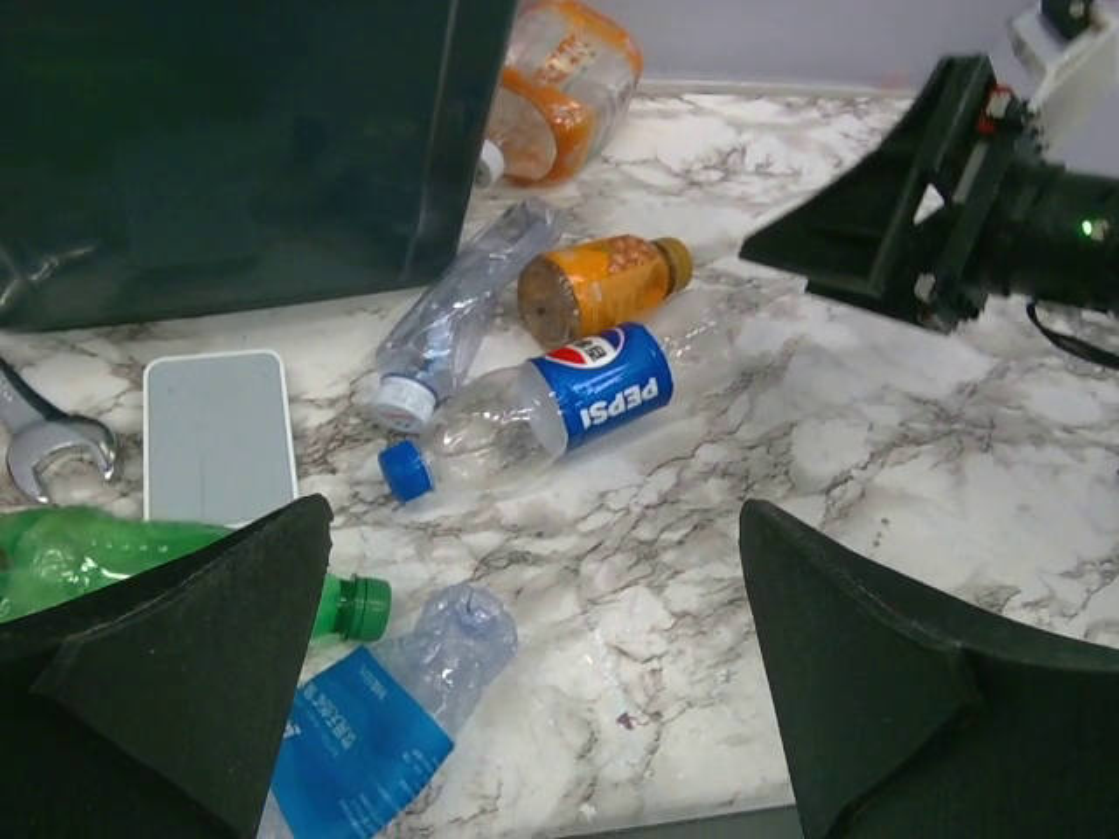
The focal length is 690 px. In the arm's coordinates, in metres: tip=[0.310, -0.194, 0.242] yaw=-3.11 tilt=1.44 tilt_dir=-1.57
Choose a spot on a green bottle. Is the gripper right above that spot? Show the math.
Green bottle: at (60, 551)
Where the gripper would land: (452, 673)
Error right in the picture ≈ -0.158 m
Error up in the picture ≈ 0.037 m
Picture right, in the arm's axes = (cos(yaw), sin(yaw)) = (cos(-3.11), sin(-3.11)) = (-1.000, -0.032)
Picture up, in the arm's axes = (-sin(yaw), cos(yaw)) = (0.032, -1.000)
Move = error right × picture right + error up × picture up = -0.158 × (-1.000, -0.032) + 0.037 × (0.032, -1.000) = (0.159, -0.032) m
Goal = tip + move = (0.310, -0.194) + (0.159, -0.032) = (0.469, -0.226) m
Length of the move = √(0.159² + (-0.032)²) = 0.162 m
Lined up (within 0.02 m)? 0.162 ≥ 0.02, so no
